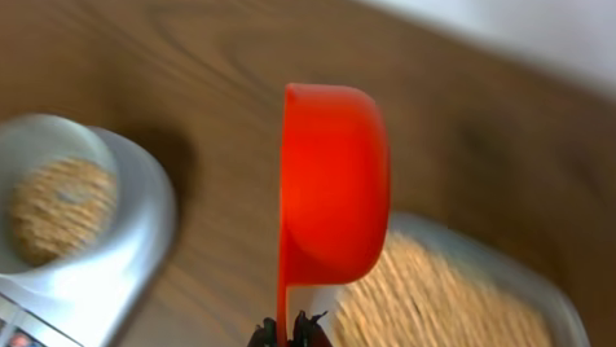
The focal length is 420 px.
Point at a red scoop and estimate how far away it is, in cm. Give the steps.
Position in the image: (335, 144)
Endpoints: (279, 217), (388, 220)
Size in the image = √((388 − 279)² + (220 − 217)²) = 109 px
Actual size ≈ 2.6 cm
Distance from the camera = focal length × actual size ÷ size in the image = 420 × 2.6 ÷ 109 = 10.0 cm
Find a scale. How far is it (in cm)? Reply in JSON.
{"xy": [25, 325], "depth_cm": 33.8}
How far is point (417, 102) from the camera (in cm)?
38.4
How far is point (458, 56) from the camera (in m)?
0.394
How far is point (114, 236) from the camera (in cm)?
31.5
